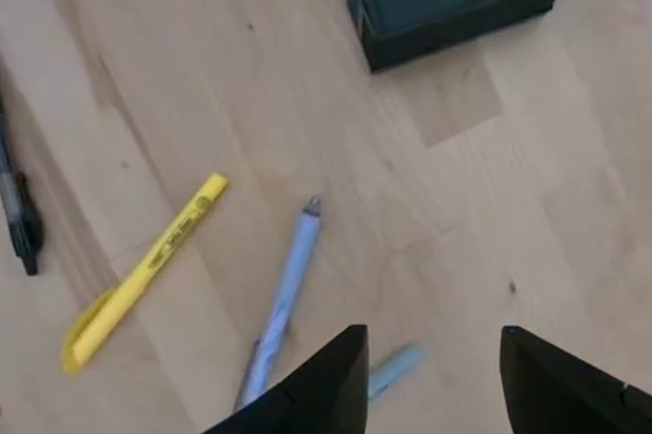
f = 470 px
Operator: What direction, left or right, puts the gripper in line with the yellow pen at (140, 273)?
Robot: left
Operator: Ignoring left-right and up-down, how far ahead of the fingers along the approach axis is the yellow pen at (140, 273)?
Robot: 0.138 m
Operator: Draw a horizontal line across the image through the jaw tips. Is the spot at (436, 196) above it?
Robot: yes
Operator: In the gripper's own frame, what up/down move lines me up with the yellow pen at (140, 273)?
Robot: 0.037 m down
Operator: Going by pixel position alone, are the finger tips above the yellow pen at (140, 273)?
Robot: no
